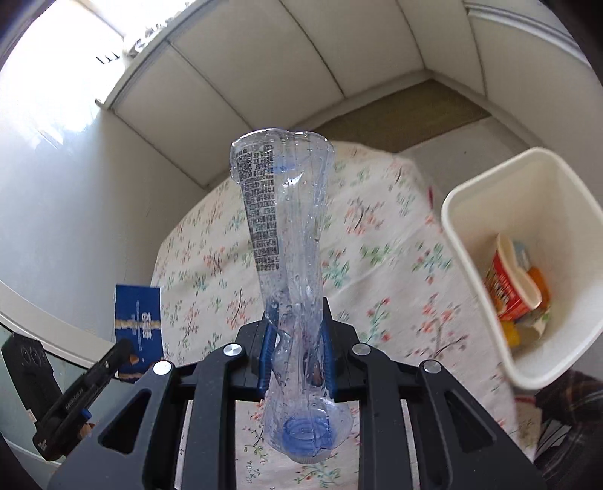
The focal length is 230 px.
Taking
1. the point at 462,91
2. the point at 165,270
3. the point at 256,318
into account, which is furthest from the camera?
the point at 462,91

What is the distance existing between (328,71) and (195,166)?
72.6 centimetres

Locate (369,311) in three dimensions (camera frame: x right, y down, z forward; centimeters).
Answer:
(6.9, 5.9, 20.7)

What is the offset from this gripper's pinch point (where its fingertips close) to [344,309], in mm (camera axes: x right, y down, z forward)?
(46, 23, 92)

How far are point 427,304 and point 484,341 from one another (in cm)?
6.6

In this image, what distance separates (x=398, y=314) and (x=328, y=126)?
3.004 feet

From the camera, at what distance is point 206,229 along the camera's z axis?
43.5 cm

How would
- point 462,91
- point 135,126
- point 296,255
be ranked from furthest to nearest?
point 135,126 > point 462,91 > point 296,255

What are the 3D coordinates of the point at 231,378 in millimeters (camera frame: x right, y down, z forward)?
(-21, 42, 65)

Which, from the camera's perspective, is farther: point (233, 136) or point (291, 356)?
point (233, 136)

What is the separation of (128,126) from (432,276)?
1.175m

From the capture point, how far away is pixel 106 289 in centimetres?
50.6

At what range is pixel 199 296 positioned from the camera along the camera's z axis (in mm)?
365

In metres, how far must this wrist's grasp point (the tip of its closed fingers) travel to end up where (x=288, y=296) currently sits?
0.046

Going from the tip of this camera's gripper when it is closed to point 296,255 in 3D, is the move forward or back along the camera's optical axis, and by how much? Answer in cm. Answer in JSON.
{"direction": "back", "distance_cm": 4.5}

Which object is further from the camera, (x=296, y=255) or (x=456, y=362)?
(x=456, y=362)

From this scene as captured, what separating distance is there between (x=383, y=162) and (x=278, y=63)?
66.9cm

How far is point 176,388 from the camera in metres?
0.060

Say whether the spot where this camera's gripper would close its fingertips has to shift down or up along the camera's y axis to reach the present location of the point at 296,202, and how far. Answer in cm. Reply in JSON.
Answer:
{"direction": "up", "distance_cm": 5.3}

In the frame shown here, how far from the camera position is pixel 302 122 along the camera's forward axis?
87.9 centimetres

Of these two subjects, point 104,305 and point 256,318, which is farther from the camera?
point 104,305

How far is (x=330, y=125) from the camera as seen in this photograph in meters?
0.888

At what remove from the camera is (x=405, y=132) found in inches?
25.46

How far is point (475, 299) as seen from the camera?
15.3cm

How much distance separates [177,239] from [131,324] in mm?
351

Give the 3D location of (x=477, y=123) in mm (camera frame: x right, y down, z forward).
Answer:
(588, -411, 495)

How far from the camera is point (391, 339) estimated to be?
183mm
